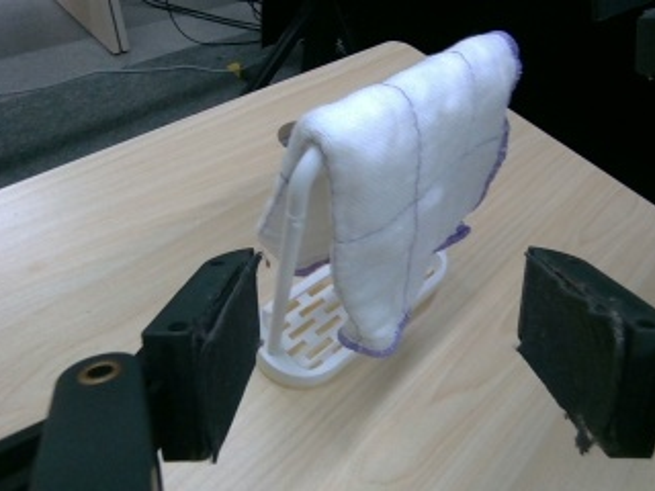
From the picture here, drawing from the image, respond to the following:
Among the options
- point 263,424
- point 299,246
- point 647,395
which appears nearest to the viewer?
point 647,395

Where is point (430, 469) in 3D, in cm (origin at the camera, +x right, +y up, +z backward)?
(6.5, -14.0, -27.3)

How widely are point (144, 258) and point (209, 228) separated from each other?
5.4 centimetres

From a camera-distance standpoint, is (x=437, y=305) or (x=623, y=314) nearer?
(x=623, y=314)

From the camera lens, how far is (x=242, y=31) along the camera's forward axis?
1.73 m

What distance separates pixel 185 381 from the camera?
0.230ft

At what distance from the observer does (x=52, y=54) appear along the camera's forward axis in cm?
148.8

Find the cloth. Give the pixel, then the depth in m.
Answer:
[404,174], 0.169 m

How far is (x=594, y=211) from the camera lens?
1.440 ft

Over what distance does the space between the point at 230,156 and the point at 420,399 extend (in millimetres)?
267

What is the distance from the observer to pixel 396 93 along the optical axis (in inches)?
6.33

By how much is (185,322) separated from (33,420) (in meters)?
0.26

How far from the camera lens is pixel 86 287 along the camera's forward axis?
318mm

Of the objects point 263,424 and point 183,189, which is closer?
point 263,424

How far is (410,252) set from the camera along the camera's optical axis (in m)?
0.20

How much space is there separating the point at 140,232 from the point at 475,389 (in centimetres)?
27.6

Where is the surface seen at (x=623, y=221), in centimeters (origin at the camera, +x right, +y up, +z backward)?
(30.4, 2.4, -43.5)

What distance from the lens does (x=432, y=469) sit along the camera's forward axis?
0.895 ft
